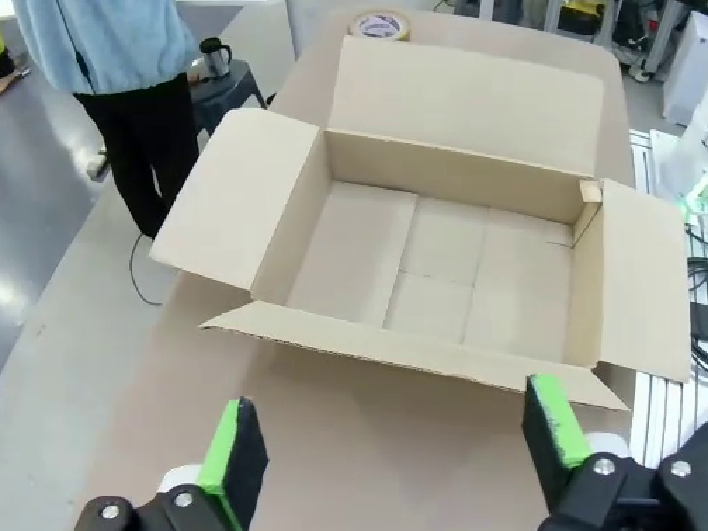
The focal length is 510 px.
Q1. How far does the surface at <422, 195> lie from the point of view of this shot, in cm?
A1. 69.4 centimetres

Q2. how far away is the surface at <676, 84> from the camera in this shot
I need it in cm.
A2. 182.8 centimetres

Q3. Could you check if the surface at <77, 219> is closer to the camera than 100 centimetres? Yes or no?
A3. no

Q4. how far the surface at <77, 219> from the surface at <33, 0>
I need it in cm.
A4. 126.0 centimetres

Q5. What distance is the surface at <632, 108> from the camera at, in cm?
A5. 204.4 centimetres

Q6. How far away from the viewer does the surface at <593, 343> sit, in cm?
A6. 47.6 centimetres

